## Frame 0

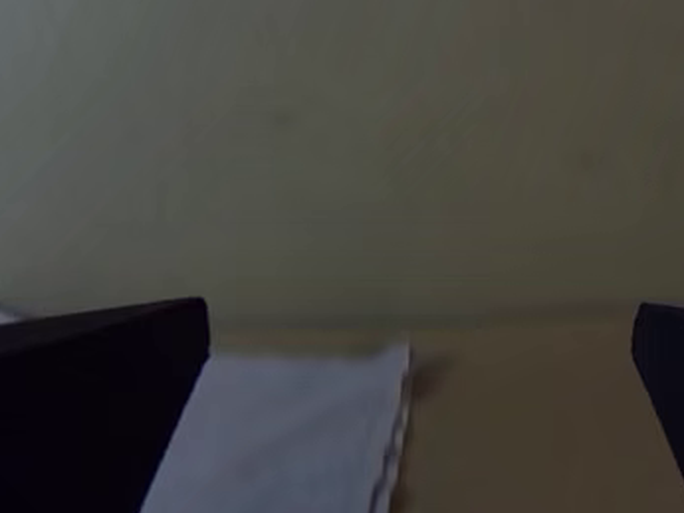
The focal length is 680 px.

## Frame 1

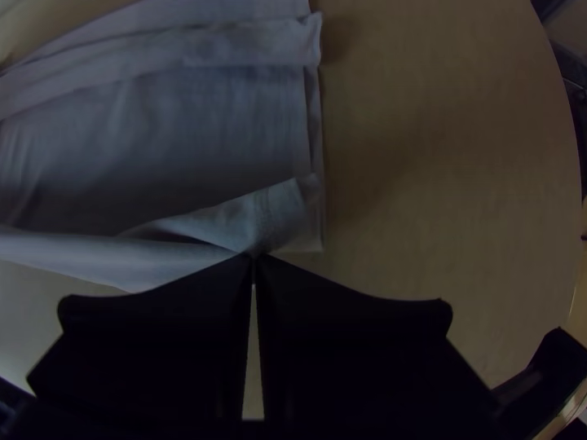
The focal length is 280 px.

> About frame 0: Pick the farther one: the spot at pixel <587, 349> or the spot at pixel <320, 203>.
The spot at pixel <320, 203>.
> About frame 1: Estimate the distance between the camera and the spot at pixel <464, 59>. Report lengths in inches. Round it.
Approx. 7 inches.
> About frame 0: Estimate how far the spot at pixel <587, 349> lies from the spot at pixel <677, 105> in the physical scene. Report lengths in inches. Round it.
Approx. 9 inches.
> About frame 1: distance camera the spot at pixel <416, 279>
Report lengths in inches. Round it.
Approx. 8 inches.
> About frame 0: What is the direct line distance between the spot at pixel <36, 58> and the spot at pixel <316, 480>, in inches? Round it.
Approx. 18 inches.
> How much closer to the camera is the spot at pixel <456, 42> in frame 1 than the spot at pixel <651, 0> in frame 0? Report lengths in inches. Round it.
12 inches.
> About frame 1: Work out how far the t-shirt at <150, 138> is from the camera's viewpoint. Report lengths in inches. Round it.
Approx. 7 inches.
